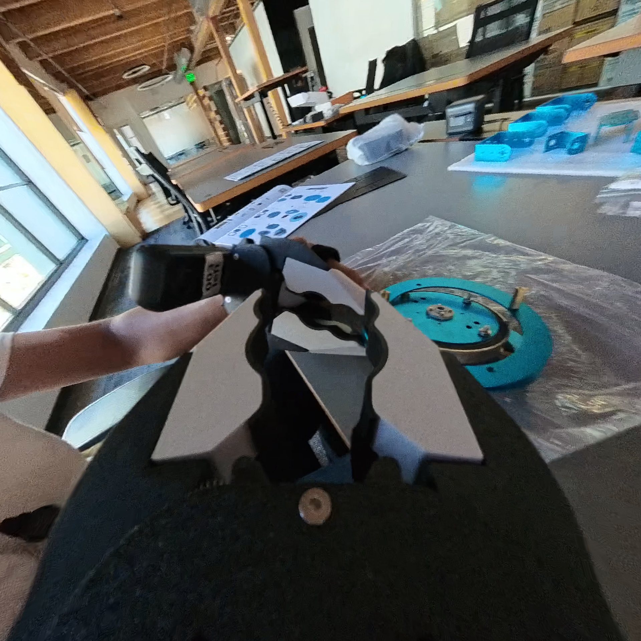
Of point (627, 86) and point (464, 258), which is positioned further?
point (627, 86)

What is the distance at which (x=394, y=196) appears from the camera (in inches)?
19.58

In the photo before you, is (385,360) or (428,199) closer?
(385,360)

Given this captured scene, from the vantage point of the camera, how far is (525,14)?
1.66 m

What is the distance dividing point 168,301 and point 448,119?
77.7 centimetres

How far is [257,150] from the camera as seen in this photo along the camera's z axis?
1.79 meters

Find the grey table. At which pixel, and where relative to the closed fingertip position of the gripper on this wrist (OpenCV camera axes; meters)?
[520,204], offset (0.258, -0.134, 0.194)

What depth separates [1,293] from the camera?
2132 mm

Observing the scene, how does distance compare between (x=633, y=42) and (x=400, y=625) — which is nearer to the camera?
(x=400, y=625)

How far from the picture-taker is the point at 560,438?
0.509ft

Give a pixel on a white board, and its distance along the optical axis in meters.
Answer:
[541, 166], 0.394 meters

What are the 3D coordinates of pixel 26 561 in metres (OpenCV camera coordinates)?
(-0.219, 0.180, 0.200)

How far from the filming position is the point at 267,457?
1.128ft

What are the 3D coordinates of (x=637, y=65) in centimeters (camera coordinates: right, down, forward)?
(101.4, -81.7, 86.1)

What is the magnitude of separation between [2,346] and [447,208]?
57.8 cm

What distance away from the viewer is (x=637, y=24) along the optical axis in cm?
91.2

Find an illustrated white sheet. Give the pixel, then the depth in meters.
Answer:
(277, 215), 0.622 meters

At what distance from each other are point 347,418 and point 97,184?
5005 mm

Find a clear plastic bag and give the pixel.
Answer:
(520, 277)

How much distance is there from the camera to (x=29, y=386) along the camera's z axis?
311 millimetres

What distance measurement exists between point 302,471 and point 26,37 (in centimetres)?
706.2
